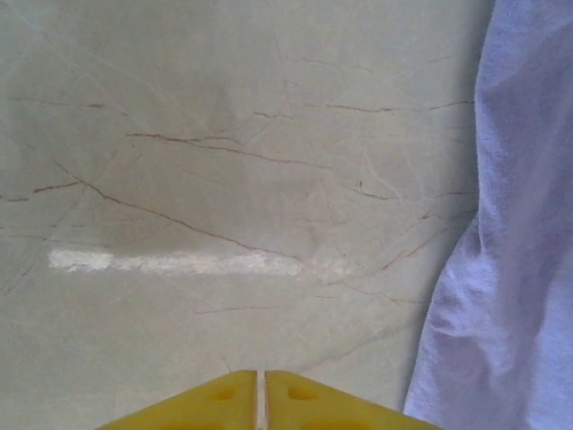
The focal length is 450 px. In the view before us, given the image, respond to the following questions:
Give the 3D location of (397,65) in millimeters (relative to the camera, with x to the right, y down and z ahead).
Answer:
(26, -35, 108)

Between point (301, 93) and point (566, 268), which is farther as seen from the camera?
point (566, 268)

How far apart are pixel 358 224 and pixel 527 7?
0.216 ft

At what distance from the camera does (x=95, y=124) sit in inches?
3.62

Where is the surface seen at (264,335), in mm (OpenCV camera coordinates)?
(-7, 35, 131)

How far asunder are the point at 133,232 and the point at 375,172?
0.206 ft

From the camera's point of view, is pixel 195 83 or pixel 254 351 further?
pixel 254 351

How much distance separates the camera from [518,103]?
0.403 feet

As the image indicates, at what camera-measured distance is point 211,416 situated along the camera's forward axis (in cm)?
6.9

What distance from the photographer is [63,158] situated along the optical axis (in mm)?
93

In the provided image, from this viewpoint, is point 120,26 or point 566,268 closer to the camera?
point 120,26

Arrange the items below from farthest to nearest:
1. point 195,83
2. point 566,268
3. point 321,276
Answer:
point 566,268 → point 321,276 → point 195,83

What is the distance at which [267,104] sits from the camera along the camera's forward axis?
0.334 ft

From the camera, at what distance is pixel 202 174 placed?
0.342ft

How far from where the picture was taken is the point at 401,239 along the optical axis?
131 millimetres

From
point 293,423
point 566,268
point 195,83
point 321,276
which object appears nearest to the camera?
point 293,423

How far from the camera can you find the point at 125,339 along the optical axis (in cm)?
11.7

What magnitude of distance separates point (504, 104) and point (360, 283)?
0.06 metres

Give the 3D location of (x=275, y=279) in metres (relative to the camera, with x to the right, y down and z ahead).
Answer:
(-0.003, 0.018, 0.124)

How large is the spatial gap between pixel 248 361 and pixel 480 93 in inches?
3.86

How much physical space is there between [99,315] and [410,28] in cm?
10.3

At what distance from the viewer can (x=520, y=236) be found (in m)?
0.14
